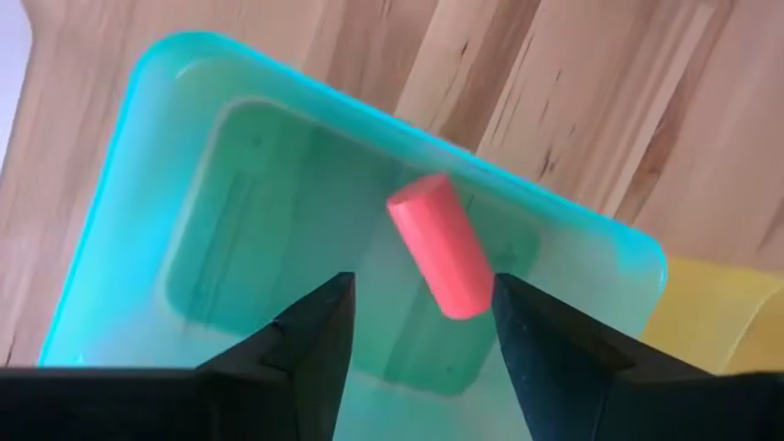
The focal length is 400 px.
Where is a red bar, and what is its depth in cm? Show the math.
Location: (442, 245)
Edges: (412, 182), (478, 315)
Apparent span = √((478 − 412)² + (315 − 182)²) = 148 px
True span ≈ 6.6 cm
Distance from the camera = focal length × true span / apparent span = 400 × 6.6 / 148 = 17.8 cm
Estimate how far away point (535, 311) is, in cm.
8.2
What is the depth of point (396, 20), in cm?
17.4
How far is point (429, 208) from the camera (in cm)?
16.5
